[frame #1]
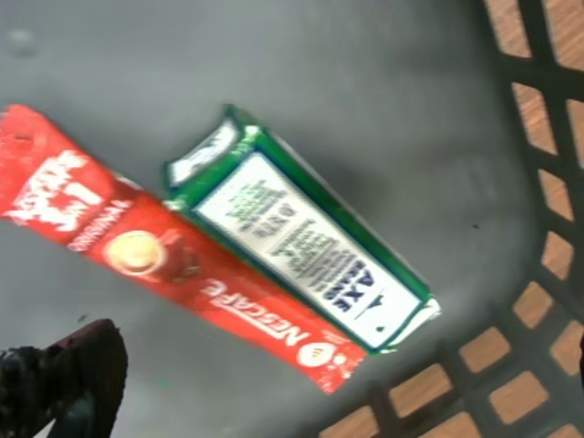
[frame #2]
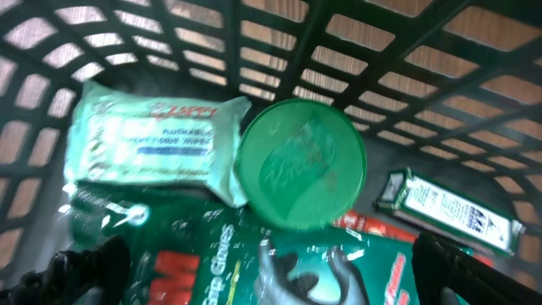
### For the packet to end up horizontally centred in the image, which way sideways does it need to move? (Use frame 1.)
right

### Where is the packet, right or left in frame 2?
left

